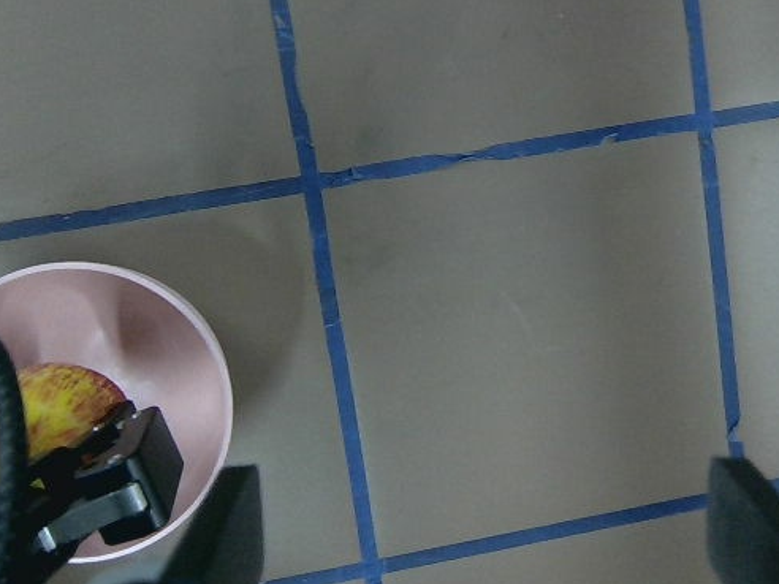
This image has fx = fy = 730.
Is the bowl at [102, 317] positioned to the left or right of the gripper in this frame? Left.
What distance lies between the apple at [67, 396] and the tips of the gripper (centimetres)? 23.4 cm.
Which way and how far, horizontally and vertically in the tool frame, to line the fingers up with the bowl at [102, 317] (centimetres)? Left: 19.4 cm / down: 2.3 cm.
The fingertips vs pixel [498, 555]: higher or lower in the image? Higher.
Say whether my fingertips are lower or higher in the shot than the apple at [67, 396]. Lower.
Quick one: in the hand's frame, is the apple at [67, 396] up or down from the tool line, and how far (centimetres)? Down: 3.6 cm.
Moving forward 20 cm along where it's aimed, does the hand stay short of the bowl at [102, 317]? Yes.
